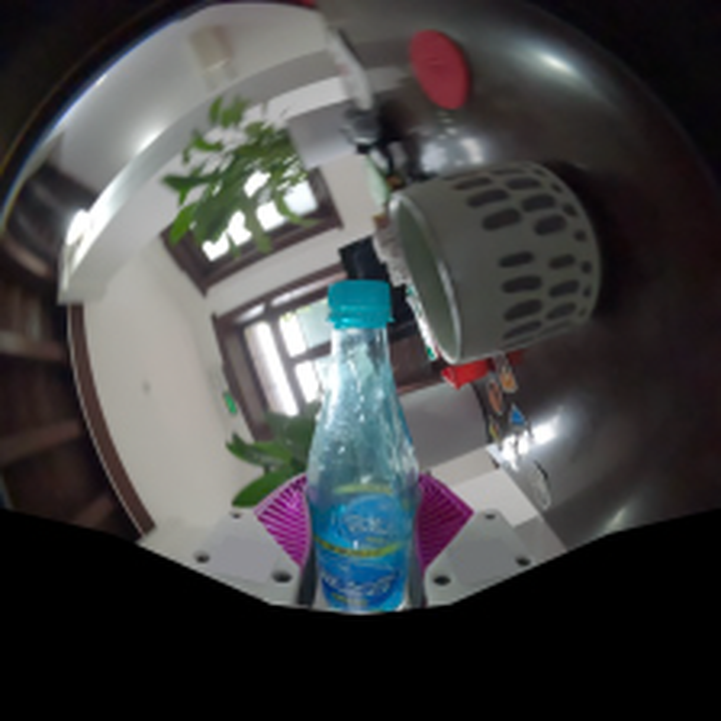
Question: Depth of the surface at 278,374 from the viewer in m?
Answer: 3.90 meters

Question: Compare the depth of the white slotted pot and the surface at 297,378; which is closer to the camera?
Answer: The white slotted pot

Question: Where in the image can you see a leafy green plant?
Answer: 243,178

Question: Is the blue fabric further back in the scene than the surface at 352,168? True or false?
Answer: Not found

